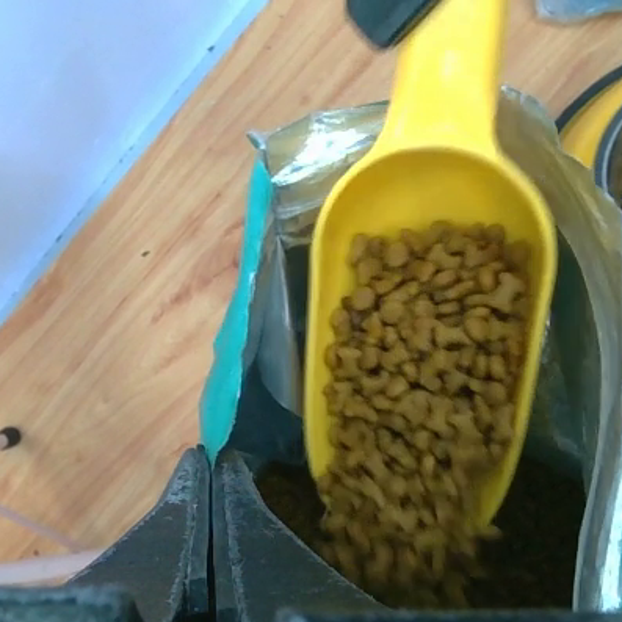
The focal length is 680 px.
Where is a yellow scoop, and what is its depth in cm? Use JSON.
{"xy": [434, 173], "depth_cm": 15.3}
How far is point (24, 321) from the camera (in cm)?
66.5
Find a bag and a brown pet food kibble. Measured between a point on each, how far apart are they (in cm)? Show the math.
Bag: pixel (605, 516), depth ≈ 12.9 cm
Brown pet food kibble: pixel (425, 351), depth ≈ 16.1 cm
Offset across the image ≈ 4.1 cm
Depth offset = 16.1 − 12.9 = 3.2 cm
Total distance = √(offset across the image² + depth offset²) = √(4.1² + 3.2²) = 5.2 cm
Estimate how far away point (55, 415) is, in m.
0.630
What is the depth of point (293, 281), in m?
0.184
